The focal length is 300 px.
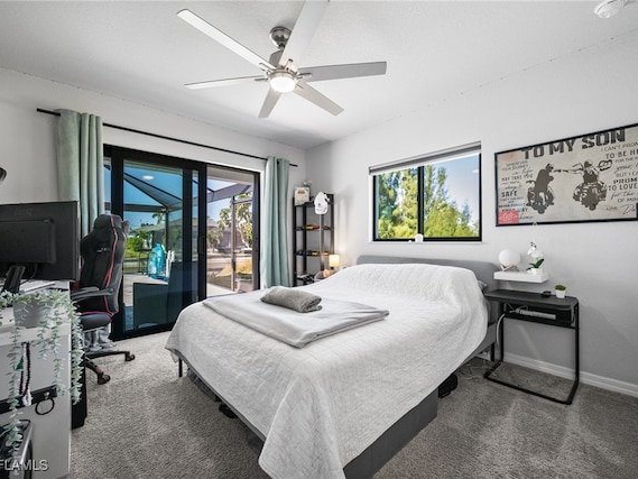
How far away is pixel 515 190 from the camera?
8.75ft

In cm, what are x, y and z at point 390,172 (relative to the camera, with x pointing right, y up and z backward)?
(93, 86, -382)

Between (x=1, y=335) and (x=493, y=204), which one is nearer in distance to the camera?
(x=1, y=335)

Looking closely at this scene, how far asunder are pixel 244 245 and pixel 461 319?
3954mm

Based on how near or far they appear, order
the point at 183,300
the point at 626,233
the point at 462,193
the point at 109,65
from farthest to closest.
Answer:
the point at 183,300 > the point at 462,193 > the point at 109,65 > the point at 626,233

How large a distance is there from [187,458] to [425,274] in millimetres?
2112

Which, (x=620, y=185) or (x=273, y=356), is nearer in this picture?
(x=273, y=356)

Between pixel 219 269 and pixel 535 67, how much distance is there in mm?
5141

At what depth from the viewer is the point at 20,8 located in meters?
2.04

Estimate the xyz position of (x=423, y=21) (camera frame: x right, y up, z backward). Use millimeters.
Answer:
(725, 1503, -2046)

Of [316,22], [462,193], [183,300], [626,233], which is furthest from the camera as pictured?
[183,300]

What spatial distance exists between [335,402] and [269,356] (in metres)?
0.37

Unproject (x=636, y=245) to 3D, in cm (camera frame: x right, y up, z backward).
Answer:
(229, -4, -207)

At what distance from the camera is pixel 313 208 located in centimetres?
475

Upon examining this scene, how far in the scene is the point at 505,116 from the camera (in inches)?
107

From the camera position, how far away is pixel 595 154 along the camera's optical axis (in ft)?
7.33

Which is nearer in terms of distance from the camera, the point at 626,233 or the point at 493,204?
the point at 626,233

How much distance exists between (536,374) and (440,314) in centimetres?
125

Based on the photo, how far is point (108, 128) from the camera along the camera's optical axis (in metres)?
3.23

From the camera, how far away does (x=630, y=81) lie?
2.09m

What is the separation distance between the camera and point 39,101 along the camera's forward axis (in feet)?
9.52

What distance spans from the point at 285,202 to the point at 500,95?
9.65 feet

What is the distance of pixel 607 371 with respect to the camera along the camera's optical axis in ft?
7.17
